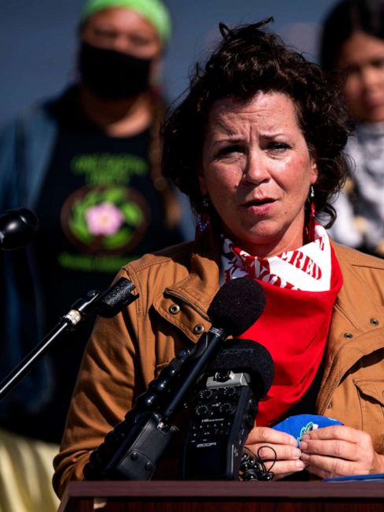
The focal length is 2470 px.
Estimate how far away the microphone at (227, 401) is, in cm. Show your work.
Edges: (230, 339), (226, 480)
Real span across the line of sight ≈ 31.4 cm
Span in the image = √((230 - 226)² + (480 - 339)²) = 141 px
Distance = focal length × real span / span in the image = 2470 × 31.4 / 141 = 550.1 cm
